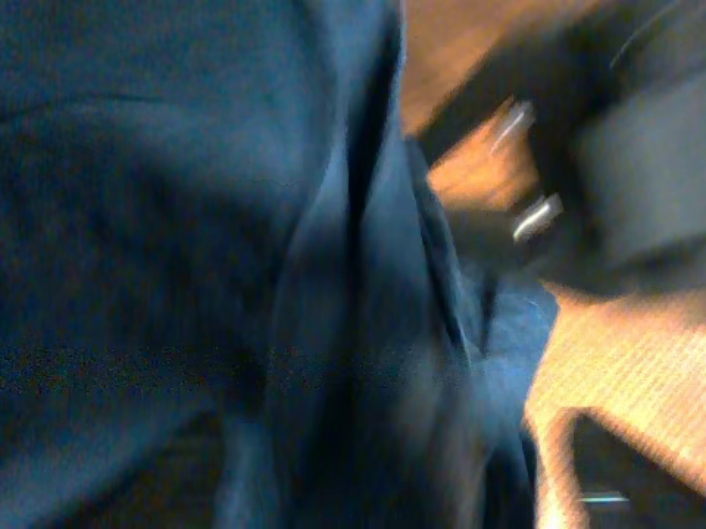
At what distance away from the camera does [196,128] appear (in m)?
0.217

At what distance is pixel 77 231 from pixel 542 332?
223 millimetres

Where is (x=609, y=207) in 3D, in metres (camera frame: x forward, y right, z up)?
(0.100, 0.056, 0.013)

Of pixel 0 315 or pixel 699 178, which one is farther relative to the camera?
pixel 0 315

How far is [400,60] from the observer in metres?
0.253

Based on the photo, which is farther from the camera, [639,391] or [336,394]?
[639,391]

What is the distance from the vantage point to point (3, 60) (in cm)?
19.5

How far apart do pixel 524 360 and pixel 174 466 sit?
0.210m

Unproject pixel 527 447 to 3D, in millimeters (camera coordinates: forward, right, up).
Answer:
(226, 86, -90)

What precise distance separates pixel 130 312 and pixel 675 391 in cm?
30.3

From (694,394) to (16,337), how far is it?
35.4 cm

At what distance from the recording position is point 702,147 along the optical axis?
0.092 m

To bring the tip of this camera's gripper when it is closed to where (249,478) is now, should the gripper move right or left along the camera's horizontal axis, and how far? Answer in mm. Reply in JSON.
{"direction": "left", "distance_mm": 50}

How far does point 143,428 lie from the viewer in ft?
0.623

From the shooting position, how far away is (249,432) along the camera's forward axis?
0.201 meters

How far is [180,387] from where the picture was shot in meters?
0.197

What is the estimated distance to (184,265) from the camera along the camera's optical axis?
20.6 centimetres

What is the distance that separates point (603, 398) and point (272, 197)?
0.212 m

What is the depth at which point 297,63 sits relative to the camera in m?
0.237

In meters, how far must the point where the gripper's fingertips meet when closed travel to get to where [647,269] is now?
0.066

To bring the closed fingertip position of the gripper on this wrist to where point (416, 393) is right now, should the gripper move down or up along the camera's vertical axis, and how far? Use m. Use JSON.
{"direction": "down", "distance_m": 0.024}

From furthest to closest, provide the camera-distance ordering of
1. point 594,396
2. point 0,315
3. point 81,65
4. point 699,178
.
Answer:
point 594,396 > point 81,65 > point 0,315 > point 699,178

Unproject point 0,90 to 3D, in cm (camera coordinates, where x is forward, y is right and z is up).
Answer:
(19.5, -13.3, 6.6)

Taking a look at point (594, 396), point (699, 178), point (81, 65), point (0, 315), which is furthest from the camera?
point (594, 396)

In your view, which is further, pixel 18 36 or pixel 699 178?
pixel 18 36

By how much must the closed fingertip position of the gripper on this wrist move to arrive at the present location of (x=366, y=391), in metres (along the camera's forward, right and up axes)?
(0.118, -0.002, -0.023)

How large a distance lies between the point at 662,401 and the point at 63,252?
32.0 cm
